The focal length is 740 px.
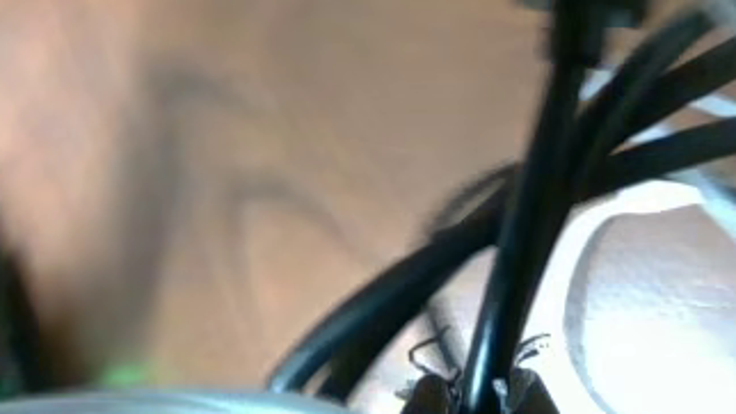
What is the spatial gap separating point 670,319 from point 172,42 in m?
0.308

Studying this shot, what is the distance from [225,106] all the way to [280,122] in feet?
0.141

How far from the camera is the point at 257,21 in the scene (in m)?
0.376

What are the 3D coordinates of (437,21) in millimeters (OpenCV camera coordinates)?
(29, -76, 301)

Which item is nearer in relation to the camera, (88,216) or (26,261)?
(88,216)

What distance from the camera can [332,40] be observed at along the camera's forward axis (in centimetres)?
34.0

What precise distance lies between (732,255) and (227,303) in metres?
0.230

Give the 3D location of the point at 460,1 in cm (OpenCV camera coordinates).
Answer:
(3.8, -8.3, 29.4)

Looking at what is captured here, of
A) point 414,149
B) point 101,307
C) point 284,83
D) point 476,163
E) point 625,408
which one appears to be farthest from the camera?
point 101,307

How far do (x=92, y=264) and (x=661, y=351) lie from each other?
1.069 feet

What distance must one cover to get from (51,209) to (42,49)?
0.116 m

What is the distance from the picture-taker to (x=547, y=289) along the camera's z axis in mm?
252

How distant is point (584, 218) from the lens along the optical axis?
0.809 feet

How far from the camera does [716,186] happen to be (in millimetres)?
214

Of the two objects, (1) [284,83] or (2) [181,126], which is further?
(2) [181,126]

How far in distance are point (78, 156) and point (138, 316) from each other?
0.392 feet

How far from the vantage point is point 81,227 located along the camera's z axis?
0.453 m

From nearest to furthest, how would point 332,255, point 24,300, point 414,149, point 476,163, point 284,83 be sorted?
1. point 476,163
2. point 414,149
3. point 332,255
4. point 284,83
5. point 24,300

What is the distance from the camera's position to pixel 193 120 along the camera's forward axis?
1.306 feet

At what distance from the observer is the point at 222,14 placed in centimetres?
39.6

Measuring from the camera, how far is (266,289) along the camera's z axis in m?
0.345

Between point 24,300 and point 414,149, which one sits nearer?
point 414,149

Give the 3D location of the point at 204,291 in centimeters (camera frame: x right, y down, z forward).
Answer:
(-7.7, 4.0, 37.2)
